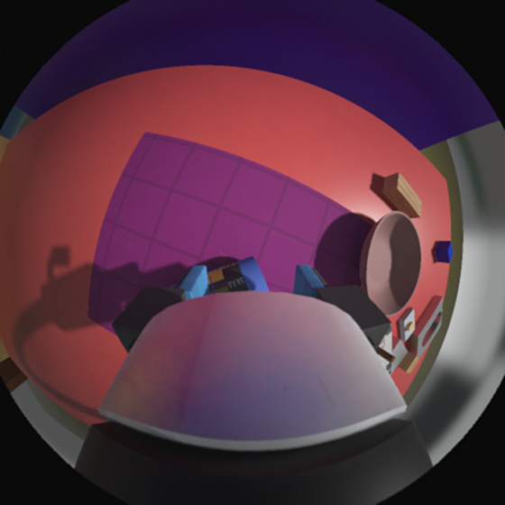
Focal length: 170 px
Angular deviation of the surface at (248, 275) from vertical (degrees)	55°
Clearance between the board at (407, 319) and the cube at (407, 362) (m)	0.049 meters
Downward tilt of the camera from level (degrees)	81°
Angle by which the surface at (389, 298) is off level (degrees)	48°
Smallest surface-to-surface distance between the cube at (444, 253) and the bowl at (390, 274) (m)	0.177 meters
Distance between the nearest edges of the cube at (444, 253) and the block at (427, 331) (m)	0.085 meters
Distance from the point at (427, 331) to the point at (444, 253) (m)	0.209 meters
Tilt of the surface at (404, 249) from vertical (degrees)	43°
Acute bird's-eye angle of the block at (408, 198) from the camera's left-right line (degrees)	26°
